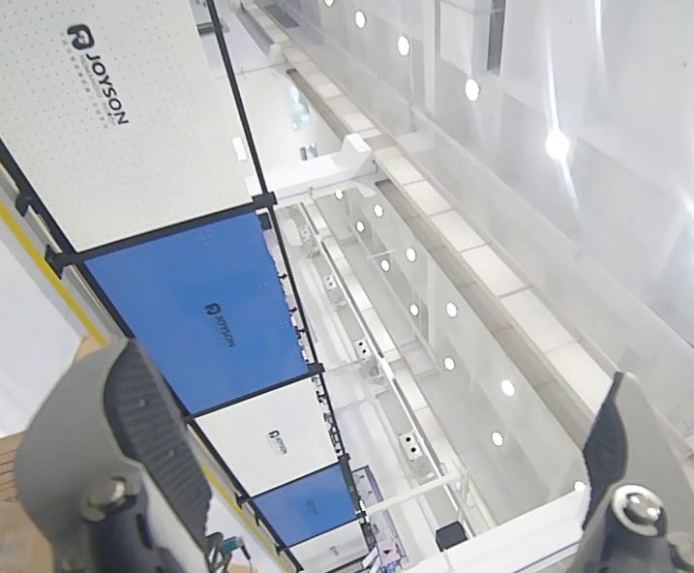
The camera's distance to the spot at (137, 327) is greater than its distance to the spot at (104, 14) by 2.8 feet.
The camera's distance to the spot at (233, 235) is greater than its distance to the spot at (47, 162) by 1.6 feet.
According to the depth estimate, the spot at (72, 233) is 8.0 feet from the camera.
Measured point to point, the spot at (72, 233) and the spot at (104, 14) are 3.3 feet apart.
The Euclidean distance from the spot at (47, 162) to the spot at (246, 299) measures 4.0 feet.
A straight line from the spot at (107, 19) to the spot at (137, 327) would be 5.2 feet long.
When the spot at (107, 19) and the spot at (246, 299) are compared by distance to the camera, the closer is the spot at (107, 19).
